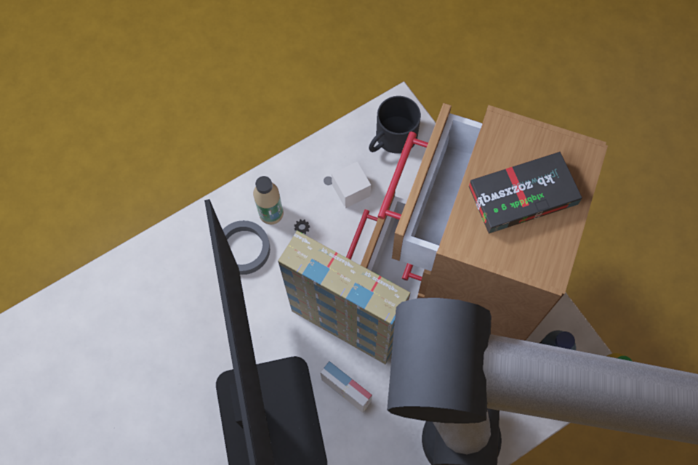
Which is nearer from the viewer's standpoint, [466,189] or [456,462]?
[466,189]

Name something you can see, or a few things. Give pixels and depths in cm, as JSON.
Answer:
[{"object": "box", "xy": [346, 386], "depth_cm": 143.9}, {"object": "gear", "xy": [305, 224], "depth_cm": 161.6}]

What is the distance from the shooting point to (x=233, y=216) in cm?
163.1

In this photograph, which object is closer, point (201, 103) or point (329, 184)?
point (329, 184)

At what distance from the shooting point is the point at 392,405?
0.86 m

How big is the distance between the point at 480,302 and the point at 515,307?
56 mm

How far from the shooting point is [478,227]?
1.10 meters

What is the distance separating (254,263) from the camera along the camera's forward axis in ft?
5.16

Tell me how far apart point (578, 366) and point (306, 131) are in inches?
76.62

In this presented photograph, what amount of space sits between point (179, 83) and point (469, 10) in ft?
3.36

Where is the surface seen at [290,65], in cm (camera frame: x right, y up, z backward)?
(-19.8, 56.6, -283.4)

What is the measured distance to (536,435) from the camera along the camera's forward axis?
148.2 cm

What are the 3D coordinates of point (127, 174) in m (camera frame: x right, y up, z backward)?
(-0.711, 0.186, -2.697)

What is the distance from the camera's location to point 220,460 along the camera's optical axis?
4.826 ft

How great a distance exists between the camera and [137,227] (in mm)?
2633

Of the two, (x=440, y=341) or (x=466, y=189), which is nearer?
(x=440, y=341)

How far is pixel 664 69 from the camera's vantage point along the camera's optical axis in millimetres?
2817

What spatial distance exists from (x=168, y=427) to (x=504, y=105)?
1.71 meters
